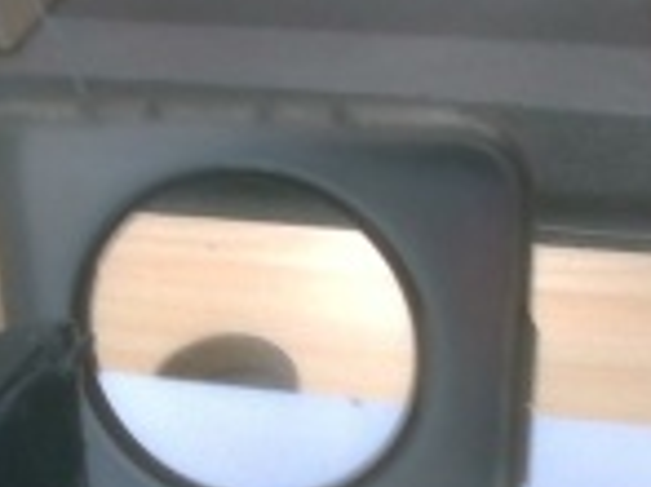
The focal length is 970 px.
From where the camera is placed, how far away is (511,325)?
13.0 cm

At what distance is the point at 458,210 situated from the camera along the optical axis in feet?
0.42

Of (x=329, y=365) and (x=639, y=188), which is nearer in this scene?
(x=329, y=365)

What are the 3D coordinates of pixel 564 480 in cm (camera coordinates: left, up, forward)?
(-6.5, -6.5, 25.6)

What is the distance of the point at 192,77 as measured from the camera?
167.4 cm

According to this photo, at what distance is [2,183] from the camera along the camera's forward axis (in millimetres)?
135

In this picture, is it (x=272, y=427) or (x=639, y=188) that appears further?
(x=639, y=188)

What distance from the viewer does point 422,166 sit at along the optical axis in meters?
0.13

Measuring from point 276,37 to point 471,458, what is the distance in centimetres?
167.3

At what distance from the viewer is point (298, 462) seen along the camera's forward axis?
26.0cm

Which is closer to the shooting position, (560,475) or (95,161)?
(95,161)

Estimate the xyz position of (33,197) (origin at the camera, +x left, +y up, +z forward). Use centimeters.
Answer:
(4.0, 0.6, 13.5)

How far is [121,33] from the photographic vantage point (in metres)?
1.80

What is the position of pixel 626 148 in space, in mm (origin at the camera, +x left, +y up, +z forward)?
(-458, 143, 1458)

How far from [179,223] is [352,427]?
138 millimetres

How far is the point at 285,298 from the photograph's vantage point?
33.4 centimetres

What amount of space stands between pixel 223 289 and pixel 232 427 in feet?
0.26

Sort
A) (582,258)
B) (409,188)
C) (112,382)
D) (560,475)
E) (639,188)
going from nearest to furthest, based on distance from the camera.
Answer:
1. (409,188)
2. (560,475)
3. (112,382)
4. (582,258)
5. (639,188)

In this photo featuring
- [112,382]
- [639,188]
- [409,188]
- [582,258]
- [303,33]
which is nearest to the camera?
[409,188]

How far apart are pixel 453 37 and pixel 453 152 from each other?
1.66 metres

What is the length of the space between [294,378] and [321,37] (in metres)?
1.50

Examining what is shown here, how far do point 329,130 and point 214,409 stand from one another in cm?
16.6

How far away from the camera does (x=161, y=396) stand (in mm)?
282
